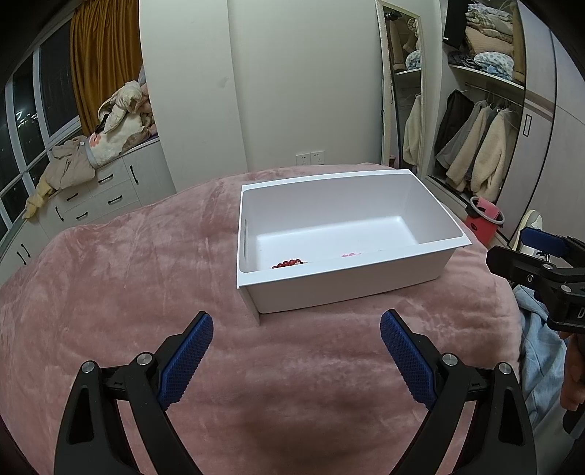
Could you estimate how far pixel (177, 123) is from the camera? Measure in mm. Its depth is about 773 mm.
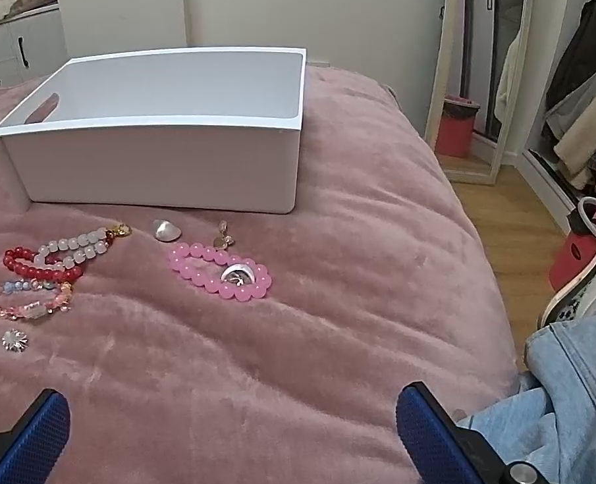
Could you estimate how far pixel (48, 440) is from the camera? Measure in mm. Its depth is about 79 mm.
